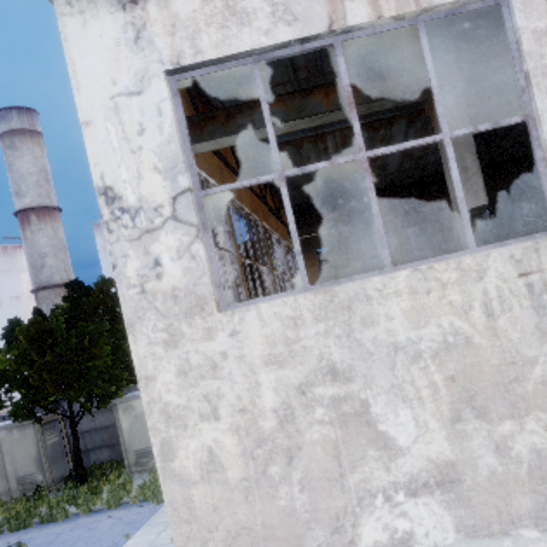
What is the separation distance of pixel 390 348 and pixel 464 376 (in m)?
0.83

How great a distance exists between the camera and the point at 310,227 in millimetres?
21289

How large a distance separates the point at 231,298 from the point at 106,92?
4.59 m

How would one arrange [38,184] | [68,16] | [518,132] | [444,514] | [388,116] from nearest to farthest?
[444,514] < [68,16] < [388,116] < [518,132] < [38,184]

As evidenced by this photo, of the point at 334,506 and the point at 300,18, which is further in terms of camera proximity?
the point at 300,18

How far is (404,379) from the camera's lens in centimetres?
560

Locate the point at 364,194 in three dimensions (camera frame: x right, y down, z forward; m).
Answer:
(4.06, -3.40, 24.00)

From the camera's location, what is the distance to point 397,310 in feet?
18.6

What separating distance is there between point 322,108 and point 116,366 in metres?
20.2

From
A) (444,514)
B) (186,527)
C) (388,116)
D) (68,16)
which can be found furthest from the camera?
(388,116)

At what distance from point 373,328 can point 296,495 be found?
193 cm

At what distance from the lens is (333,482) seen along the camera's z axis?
566cm

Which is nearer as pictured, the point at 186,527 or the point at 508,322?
the point at 508,322

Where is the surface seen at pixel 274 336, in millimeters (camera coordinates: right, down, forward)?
(39, 674, 5852)

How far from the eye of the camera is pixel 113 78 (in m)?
6.30

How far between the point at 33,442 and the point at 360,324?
25.2 m

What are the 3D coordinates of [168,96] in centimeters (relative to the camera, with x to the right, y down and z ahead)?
(-106, -187, 619)

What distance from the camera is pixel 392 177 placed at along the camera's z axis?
22.4 meters

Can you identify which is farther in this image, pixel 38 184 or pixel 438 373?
pixel 38 184

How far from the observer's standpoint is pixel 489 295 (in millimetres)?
5508

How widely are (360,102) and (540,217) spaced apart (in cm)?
2704

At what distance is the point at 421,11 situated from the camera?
5.85 meters

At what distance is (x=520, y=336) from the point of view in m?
5.43
